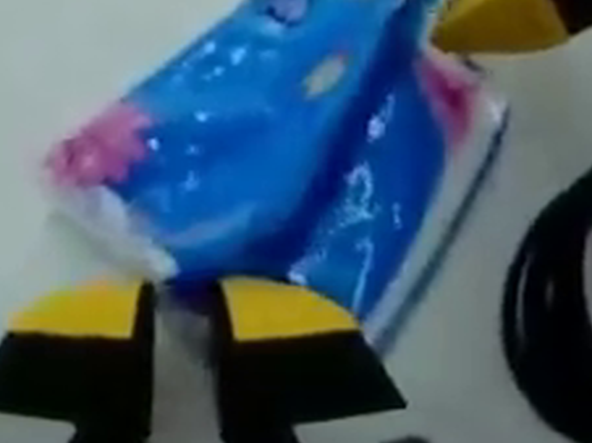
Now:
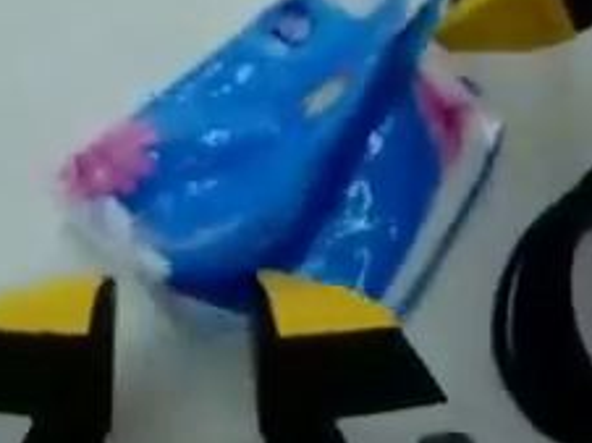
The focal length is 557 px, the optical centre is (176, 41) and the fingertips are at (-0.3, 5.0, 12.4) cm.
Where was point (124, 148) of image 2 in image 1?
[116, 132]
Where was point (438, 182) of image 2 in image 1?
[444, 165]
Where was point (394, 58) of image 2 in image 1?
[394, 35]
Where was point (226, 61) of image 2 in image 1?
[219, 42]
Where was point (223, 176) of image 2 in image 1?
[221, 163]
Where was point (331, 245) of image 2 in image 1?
[333, 235]
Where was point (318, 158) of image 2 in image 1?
[323, 141]
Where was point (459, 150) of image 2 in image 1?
[465, 131]
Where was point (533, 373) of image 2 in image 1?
[543, 367]
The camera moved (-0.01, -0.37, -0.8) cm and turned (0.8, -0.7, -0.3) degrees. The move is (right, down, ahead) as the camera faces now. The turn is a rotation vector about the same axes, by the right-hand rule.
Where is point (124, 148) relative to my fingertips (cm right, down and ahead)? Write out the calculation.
In image 1: (116, 132)
Lens distortion: small
With the camera's turn undone = (116, 132) rotated by (-0.8, 0.7, 0.3) degrees = (122, 140)
Disparity in y = 140 - 148 = -8 px, too small to triangulate
Depth ≈ 16.5 cm
Right of the camera = (x - centre x) × depth / focal length = (124 - 176) × 16.5 / 557 = -1.5 cm
Down from the camera = (y - centre y) × depth / focal length = (148 - 41) × 16.5 / 557 = 3.2 cm
Offset = (right, down, depth) - fingertips = (-1.5, 3.2, 16.5) - (-0.3, 5.0, 12.4) = (-1.2, -1.8, 4.1) cm
Between the fingers? no
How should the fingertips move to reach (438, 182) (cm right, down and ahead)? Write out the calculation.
In image 1: (444, 165)
Lens distortion: too large to triangulate
Depth ≈ 16.7 cm
Right of the camera ≈ 8.7 cm
Down from the camera ≈ 4.7 cm
Offset = (right, down, depth) - fingertips = (8.7, 4.7, 16.7) - (-0.3, 5.0, 12.4) = (9.0, -0.3, 4.3) cm
Between the fingers? no
